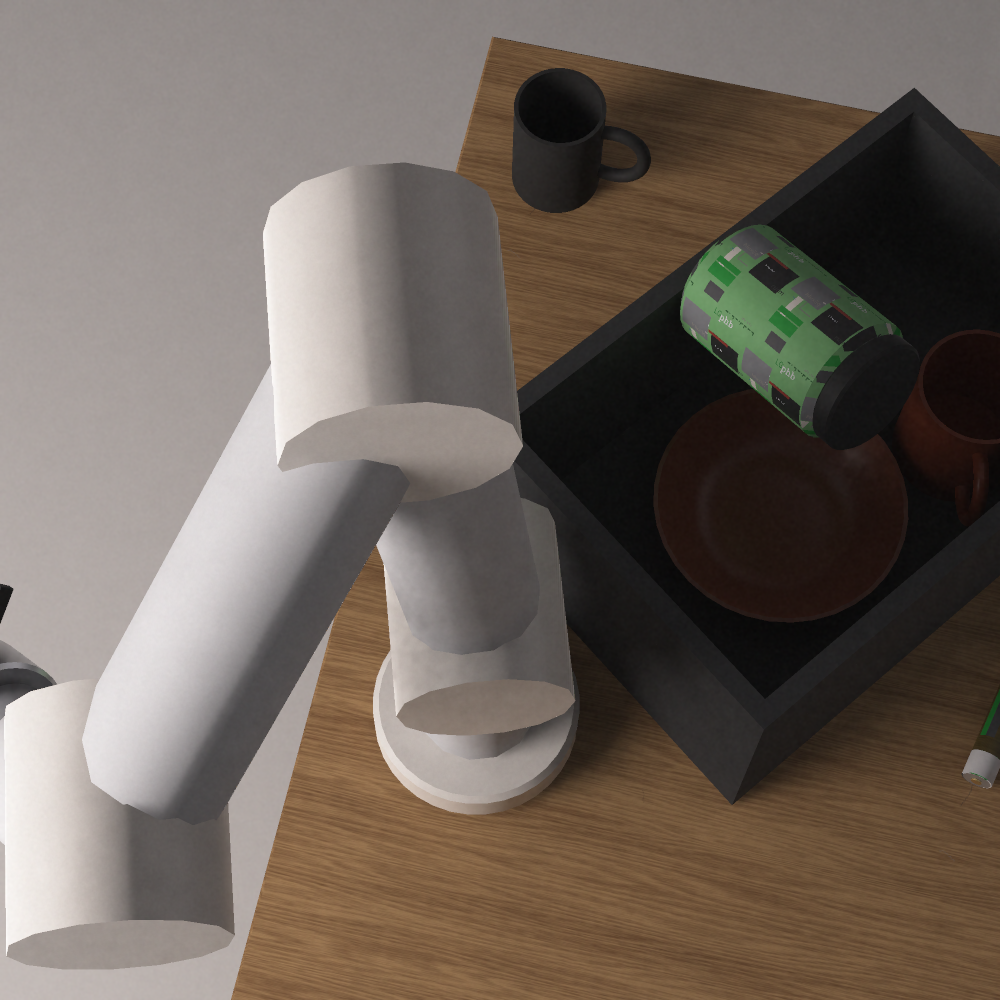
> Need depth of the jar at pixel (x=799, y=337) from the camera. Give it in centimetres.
133 centimetres
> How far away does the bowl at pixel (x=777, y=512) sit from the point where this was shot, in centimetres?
151 centimetres
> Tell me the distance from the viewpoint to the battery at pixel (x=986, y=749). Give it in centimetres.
143 centimetres
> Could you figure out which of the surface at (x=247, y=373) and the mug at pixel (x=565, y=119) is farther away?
the surface at (x=247, y=373)
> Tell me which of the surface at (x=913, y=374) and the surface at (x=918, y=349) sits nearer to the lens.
the surface at (x=913, y=374)
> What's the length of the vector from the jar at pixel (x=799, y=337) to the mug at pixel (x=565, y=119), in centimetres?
35 centimetres
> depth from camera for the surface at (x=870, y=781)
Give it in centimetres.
144 centimetres
